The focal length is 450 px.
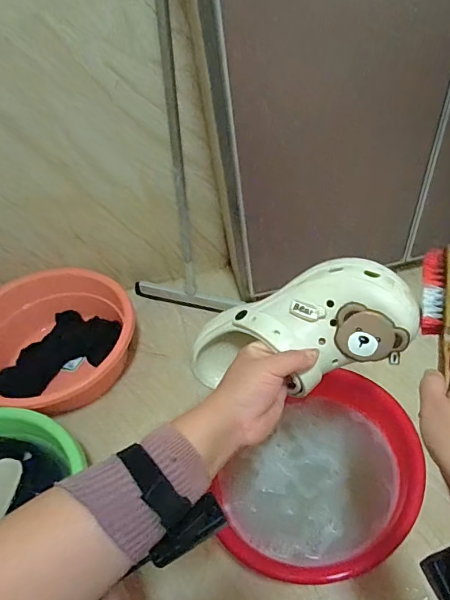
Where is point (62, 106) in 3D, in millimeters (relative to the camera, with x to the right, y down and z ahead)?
(-264, -326, 902)

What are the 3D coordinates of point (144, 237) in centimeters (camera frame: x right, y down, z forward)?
(-16.6, -13.0, 110.5)

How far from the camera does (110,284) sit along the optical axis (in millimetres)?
974

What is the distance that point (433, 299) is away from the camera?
0.41 metres

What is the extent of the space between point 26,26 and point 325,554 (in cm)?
93.1

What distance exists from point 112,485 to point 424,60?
0.78 meters

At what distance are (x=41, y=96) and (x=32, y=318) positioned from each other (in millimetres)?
446

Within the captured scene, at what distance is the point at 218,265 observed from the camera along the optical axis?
1.16 meters

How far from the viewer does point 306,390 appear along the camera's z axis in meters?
0.44

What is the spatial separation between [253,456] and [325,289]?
0.43 m

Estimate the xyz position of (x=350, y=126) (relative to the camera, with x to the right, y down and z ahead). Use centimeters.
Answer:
(24.5, -31.6, 85.0)

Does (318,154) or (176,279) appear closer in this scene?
(318,154)

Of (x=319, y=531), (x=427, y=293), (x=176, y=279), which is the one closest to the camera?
(x=427, y=293)

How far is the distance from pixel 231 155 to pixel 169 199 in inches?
10.88

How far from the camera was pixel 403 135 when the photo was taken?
2.655ft

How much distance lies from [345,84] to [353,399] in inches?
22.36

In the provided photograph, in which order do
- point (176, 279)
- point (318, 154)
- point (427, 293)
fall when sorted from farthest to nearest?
point (176, 279)
point (318, 154)
point (427, 293)

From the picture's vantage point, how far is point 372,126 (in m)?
0.83

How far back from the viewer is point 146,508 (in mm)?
337

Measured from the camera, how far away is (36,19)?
2.622 ft

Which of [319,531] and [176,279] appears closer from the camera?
[319,531]

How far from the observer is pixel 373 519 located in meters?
0.66

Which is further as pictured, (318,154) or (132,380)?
(132,380)
